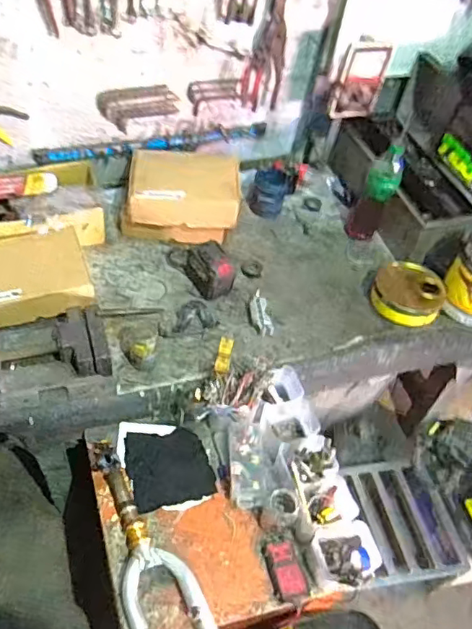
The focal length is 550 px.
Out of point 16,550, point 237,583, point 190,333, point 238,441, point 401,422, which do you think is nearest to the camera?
point 237,583

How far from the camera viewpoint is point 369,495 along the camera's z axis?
1479 mm

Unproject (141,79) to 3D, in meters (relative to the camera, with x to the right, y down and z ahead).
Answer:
(-0.231, -0.564, 1.356)

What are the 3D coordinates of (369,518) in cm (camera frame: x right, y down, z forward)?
(34.8, 53.7, 143.7)

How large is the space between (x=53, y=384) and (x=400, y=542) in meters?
0.971

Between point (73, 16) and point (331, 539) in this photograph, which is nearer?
point (331, 539)

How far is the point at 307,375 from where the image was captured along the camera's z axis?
1.257 meters

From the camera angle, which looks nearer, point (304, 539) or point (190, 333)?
point (304, 539)

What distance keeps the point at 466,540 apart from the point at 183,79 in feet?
4.452

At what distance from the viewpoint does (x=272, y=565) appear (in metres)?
0.995

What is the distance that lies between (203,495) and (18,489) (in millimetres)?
689

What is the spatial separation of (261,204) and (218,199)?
0.228 m

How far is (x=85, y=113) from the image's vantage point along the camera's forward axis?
4.440ft

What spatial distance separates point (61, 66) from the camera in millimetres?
1256

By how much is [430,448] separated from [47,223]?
4.396 feet

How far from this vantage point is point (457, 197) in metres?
1.589

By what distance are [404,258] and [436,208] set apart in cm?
16.6

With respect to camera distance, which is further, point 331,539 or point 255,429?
point 255,429

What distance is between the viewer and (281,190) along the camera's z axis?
1546mm

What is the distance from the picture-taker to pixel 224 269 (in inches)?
50.02

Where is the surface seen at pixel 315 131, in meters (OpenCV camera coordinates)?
(0.236, -0.550, 1.748)

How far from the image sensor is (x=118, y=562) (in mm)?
965

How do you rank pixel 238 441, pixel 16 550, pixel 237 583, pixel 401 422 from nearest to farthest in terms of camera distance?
pixel 237 583 < pixel 238 441 < pixel 16 550 < pixel 401 422
